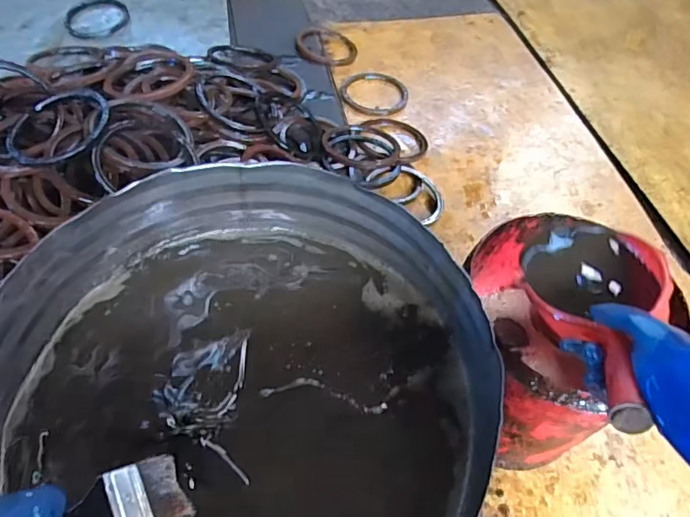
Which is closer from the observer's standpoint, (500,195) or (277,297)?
(277,297)

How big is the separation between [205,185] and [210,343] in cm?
22.3

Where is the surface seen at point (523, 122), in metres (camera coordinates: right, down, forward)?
(0.492, -0.377, 1.443)

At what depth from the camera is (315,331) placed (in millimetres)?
709

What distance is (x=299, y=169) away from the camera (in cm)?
72.9

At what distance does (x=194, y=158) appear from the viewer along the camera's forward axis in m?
1.045

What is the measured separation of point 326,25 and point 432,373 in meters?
1.419

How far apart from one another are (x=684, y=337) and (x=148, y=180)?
629mm

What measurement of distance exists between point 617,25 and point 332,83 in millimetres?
1023

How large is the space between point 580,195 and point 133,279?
102.6cm

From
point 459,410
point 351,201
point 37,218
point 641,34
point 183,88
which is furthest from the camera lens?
point 641,34

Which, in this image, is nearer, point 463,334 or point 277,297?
point 463,334

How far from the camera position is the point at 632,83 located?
1555 mm

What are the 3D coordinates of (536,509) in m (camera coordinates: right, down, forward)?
(0.309, 0.405, 0.843)

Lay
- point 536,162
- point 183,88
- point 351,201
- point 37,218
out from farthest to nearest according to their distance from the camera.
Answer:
point 536,162, point 183,88, point 37,218, point 351,201

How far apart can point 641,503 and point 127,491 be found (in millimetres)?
793

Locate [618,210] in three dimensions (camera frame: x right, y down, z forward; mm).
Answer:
(638, -113, 1218)

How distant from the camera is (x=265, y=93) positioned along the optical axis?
1.298 metres

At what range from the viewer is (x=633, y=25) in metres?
1.765

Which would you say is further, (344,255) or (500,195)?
(500,195)

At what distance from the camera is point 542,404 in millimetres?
662

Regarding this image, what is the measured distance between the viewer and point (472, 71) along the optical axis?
1.598 metres

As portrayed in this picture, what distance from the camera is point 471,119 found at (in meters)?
1.455
